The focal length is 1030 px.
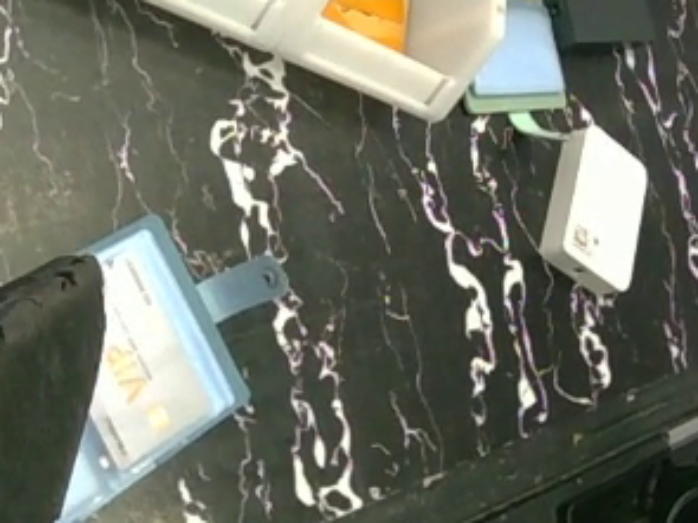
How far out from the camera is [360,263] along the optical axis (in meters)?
0.59

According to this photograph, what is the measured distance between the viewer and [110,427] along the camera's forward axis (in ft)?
1.55

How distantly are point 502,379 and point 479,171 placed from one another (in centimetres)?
13.3

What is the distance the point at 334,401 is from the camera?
1.842 feet

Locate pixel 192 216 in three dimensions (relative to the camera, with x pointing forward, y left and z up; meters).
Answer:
(0.524, 0.078, 0.024)

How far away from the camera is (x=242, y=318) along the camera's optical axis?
20.97 inches

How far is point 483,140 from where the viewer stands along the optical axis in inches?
26.28

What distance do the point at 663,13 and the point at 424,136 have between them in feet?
1.05

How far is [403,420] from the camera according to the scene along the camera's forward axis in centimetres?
59.0

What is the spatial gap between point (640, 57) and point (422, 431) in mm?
380

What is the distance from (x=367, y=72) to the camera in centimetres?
56.3

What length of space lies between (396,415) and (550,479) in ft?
0.44

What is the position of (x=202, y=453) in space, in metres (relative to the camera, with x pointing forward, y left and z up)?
(0.508, 0.069, -0.090)

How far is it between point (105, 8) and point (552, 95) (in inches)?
13.01

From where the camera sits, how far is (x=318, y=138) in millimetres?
581

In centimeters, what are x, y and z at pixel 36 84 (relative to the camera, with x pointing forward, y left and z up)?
(48.2, 14.5, 8.4)

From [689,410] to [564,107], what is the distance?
245 millimetres

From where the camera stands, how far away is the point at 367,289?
0.59 meters
